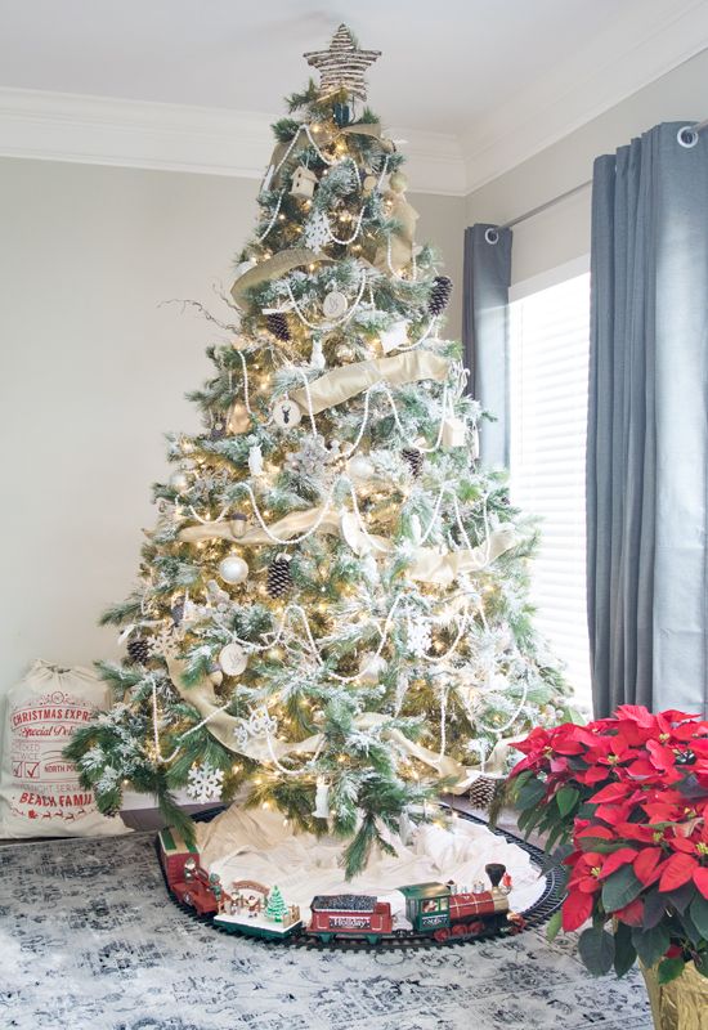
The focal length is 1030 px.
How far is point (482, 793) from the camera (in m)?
2.959
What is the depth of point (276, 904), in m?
2.676
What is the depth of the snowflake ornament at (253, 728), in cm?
277.9
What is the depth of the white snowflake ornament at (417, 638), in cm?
278.7
